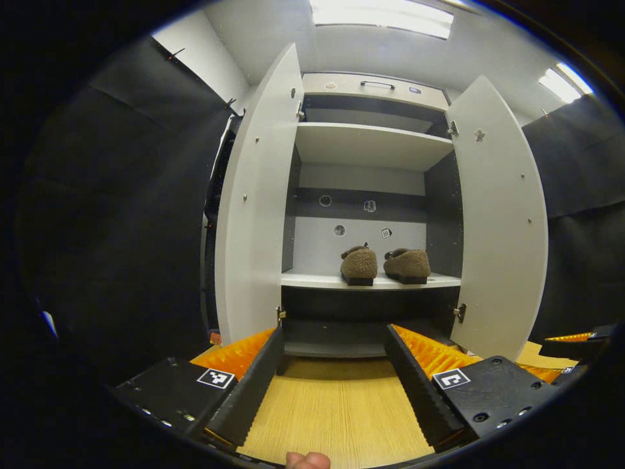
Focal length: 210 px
- nearest pick (the white shoe cabinet at pixel x=370, y=146, the surface at x=200, y=189): the white shoe cabinet at pixel x=370, y=146
- estimated depth of the surface at x=456, y=144: 424 millimeters
- range offset the surface at x=306, y=111 behind the surface at x=467, y=213: 194 millimeters
- measured depth of the surface at x=318, y=248: 739 millimeters
- viewer distance to the surface at x=375, y=247: 717 millimeters
- camera-to-surface at x=377, y=212 distance: 723 millimeters
- the surface at x=318, y=248 → the white shoe cabinet at pixel x=370, y=146 length: 430 millimeters
